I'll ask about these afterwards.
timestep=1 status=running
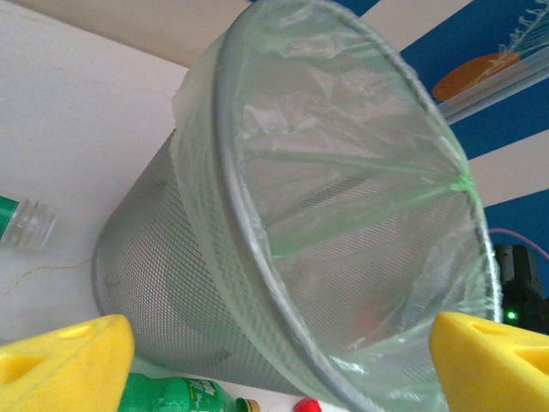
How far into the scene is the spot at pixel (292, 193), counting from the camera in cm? 34 cm.
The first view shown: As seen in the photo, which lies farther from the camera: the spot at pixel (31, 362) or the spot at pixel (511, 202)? The spot at pixel (511, 202).
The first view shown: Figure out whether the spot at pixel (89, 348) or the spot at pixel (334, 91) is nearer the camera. The spot at pixel (89, 348).
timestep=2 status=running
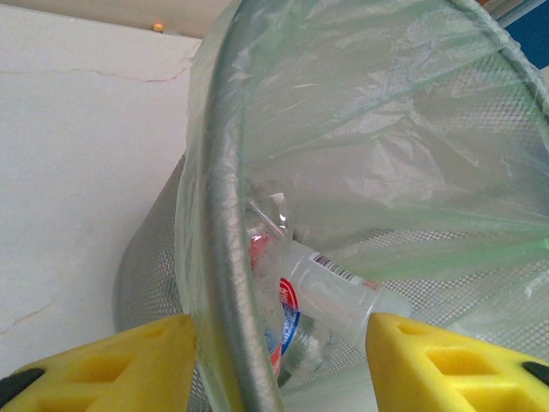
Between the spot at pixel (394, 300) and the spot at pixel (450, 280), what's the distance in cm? 4 cm.
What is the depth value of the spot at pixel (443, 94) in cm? 21 cm.
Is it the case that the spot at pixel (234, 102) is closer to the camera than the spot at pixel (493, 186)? Yes.
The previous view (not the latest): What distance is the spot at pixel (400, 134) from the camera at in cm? 31 cm.
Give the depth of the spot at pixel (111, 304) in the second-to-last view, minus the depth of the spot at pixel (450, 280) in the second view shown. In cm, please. 4 cm.
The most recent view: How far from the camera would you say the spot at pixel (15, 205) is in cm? 27 cm.
